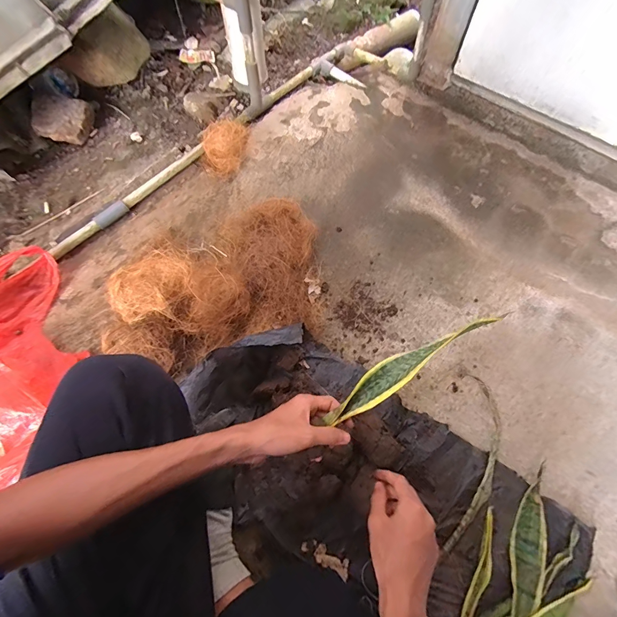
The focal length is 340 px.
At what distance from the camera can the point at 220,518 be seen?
46.7cm

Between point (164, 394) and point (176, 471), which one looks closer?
point (176, 471)

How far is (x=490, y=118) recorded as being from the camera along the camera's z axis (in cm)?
87.4

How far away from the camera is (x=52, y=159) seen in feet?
2.815

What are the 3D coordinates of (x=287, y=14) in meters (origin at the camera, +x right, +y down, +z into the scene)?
(-0.066, -0.940, 1.080)

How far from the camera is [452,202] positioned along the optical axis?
787 millimetres

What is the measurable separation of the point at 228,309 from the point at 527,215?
0.696m

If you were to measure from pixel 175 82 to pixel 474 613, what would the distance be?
1.330m

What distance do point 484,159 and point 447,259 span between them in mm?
329

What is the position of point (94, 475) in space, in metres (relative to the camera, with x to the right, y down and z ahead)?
(-0.203, 0.158, 0.321)

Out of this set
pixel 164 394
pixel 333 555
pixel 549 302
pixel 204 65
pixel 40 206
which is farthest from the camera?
pixel 204 65

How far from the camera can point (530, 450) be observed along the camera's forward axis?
56.5 centimetres

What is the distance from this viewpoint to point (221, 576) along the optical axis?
0.426 meters

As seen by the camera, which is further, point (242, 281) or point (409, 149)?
point (409, 149)

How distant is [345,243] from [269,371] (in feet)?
1.056

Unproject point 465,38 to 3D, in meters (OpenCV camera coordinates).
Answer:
(0.373, -0.641, 0.803)

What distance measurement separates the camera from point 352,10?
3.618 feet

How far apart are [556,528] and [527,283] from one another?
0.437m

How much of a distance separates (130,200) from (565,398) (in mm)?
965

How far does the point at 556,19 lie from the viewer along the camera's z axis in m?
0.707

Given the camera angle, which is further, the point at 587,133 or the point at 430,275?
the point at 587,133

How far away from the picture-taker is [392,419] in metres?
0.578

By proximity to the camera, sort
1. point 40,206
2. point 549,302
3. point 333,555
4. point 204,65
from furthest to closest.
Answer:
point 204,65 > point 40,206 > point 549,302 > point 333,555
